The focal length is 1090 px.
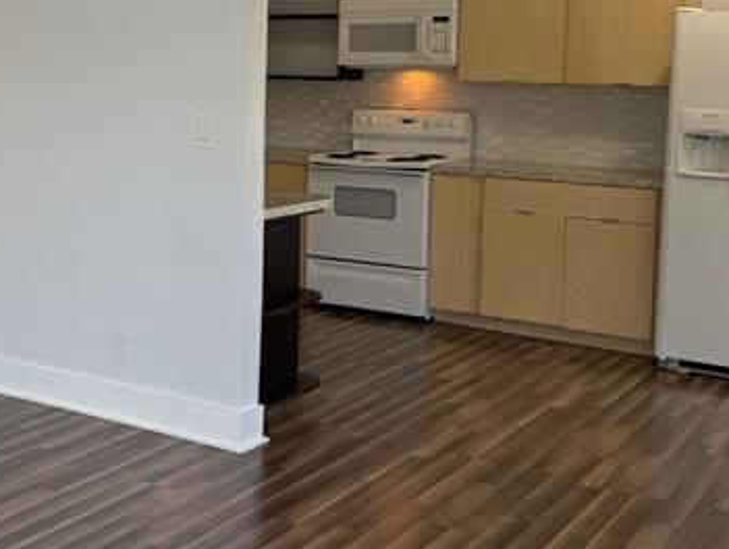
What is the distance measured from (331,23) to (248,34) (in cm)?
329

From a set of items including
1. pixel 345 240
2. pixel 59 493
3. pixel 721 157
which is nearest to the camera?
pixel 59 493

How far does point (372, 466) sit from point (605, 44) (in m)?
3.14

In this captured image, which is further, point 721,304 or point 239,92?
point 721,304

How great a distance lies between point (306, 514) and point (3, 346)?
74.4 inches

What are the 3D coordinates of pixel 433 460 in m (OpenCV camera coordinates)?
(0.25, 0.71, 4.44)

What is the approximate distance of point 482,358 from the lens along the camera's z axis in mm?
6077

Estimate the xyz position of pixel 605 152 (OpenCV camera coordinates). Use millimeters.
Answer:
(1422, -742, 6769)

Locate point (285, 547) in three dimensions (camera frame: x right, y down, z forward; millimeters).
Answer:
(-259, 856, 3555)

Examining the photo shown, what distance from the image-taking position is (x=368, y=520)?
3.82m

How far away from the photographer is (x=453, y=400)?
17.2 feet

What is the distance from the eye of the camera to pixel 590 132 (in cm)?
679

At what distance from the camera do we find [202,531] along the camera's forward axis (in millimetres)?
3618

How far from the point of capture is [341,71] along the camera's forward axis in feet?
24.0

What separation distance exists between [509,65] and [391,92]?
101 centimetres

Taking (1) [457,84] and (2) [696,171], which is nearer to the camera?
(2) [696,171]

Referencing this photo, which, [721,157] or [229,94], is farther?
[721,157]

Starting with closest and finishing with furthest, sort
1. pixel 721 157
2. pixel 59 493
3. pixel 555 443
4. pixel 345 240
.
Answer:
pixel 59 493 < pixel 555 443 < pixel 721 157 < pixel 345 240

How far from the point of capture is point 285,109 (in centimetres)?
778

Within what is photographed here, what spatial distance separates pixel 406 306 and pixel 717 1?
248cm

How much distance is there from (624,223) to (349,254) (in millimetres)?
1630

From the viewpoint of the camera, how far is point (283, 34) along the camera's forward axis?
758 centimetres

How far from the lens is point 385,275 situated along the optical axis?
22.2ft
